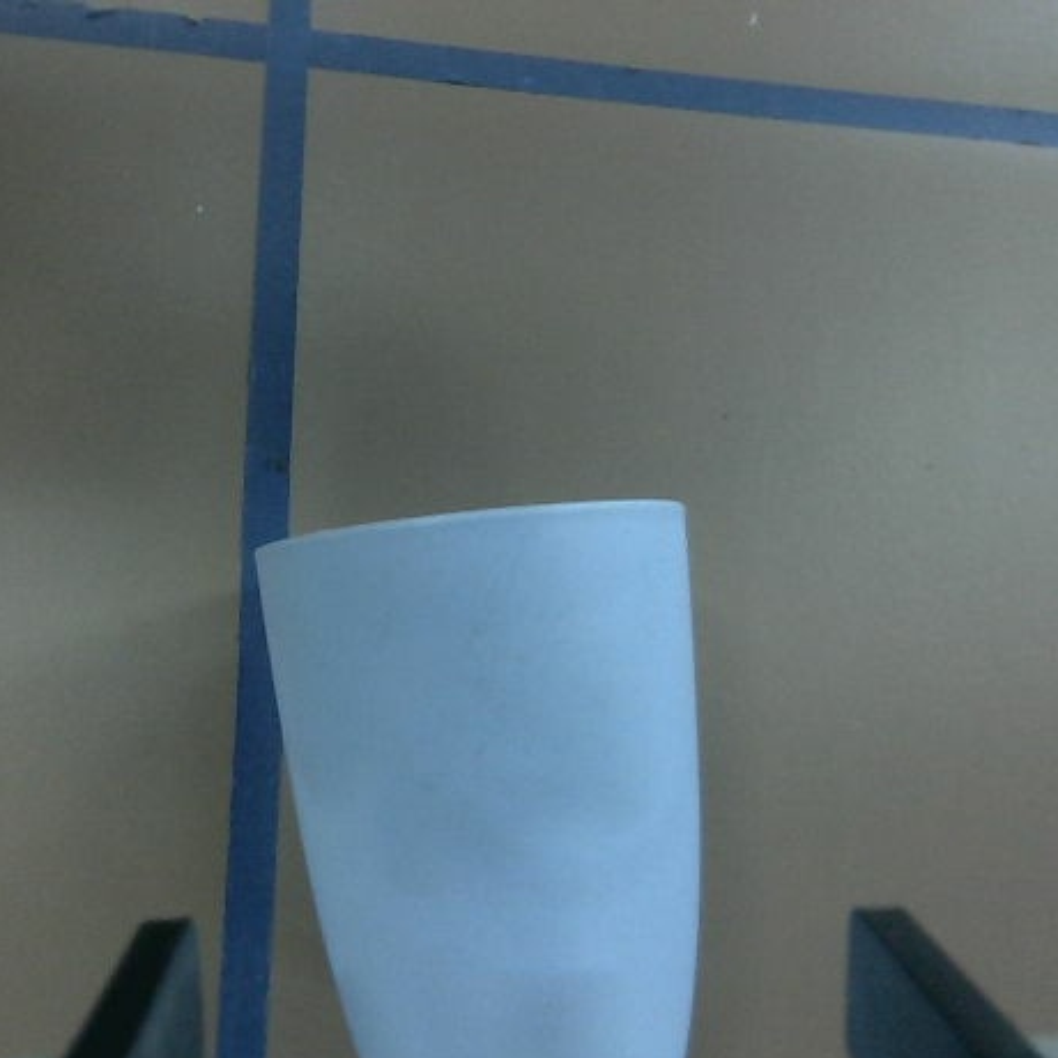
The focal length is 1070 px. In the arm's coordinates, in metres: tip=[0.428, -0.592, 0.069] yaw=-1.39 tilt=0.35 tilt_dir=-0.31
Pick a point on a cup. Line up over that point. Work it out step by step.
Cup: pixel (491, 806)
Where the gripper would land: (502, 931)
Offset right in the image ~ -0.002 m
Offset up in the image ~ 0.020 m
Image right, in the arm's axes = (cos(yaw), sin(yaw)) = (cos(-1.39), sin(-1.39)) = (0.180, -0.984)
Image up, in the arm's axes = (-sin(yaw), cos(yaw)) = (0.984, 0.180)
Move = offset right * image right + offset up * image up = -0.002 * (0.180, -0.984) + 0.020 * (0.984, 0.180) = (0.019, 0.006) m
Goal = tip + move = (0.428, -0.592) + (0.019, 0.006) = (0.447, -0.586) m
Length of the move = sqrt(0.019**2 + 0.006**2) = 0.01992 m
Lined up already (within 0.02 m)? 0.01992 < 0.02, so yes
